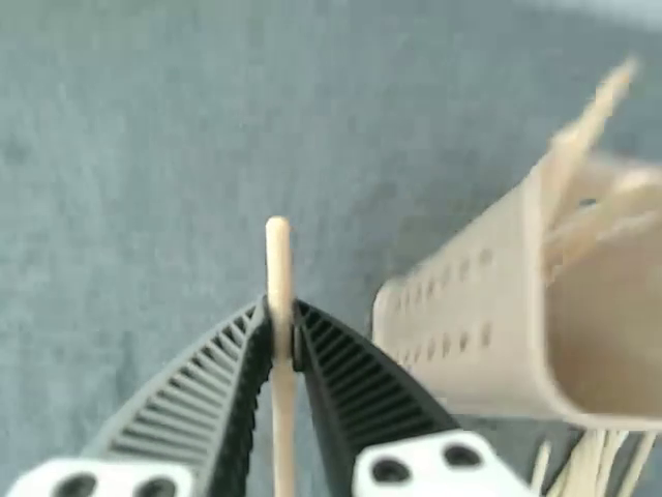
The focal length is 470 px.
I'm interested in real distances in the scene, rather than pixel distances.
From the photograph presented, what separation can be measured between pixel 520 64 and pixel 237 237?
241mm

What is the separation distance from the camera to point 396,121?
0.313 metres

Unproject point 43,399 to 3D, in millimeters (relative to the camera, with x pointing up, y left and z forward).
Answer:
(-75, 145, 237)

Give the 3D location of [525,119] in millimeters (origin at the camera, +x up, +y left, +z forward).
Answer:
(91, -137, 328)

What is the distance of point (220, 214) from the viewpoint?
0.911 feet

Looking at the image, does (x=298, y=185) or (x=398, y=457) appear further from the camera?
(x=298, y=185)

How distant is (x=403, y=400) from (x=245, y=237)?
0.653ft

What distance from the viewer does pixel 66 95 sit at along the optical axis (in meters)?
0.287

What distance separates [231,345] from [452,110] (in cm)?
26.8

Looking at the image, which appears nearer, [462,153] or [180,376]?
[180,376]

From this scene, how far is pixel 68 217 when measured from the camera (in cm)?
26.6

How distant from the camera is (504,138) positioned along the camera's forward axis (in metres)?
0.321

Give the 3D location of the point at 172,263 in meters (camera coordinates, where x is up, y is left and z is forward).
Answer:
(-0.008, 0.089, 0.265)

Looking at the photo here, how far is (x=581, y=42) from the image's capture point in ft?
1.165

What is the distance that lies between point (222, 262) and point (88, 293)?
73 millimetres

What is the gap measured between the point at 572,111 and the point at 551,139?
3.1cm

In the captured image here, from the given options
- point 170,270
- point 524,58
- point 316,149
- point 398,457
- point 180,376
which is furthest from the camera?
point 524,58

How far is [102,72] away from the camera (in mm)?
295

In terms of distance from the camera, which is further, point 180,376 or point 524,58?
point 524,58

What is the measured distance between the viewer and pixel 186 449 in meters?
0.080

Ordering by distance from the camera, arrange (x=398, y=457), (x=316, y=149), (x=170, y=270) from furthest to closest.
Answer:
(x=316, y=149)
(x=170, y=270)
(x=398, y=457)

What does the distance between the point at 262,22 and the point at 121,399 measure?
0.833 feet

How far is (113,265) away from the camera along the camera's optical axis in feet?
0.857
